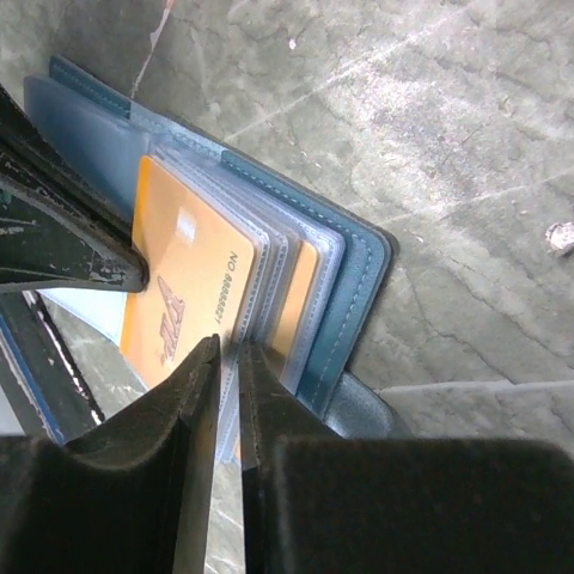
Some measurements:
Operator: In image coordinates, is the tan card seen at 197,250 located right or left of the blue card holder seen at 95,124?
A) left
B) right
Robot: B
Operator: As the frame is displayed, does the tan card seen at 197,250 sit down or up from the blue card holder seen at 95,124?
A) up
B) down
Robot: B
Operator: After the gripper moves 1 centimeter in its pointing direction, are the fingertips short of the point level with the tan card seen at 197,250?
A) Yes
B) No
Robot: A
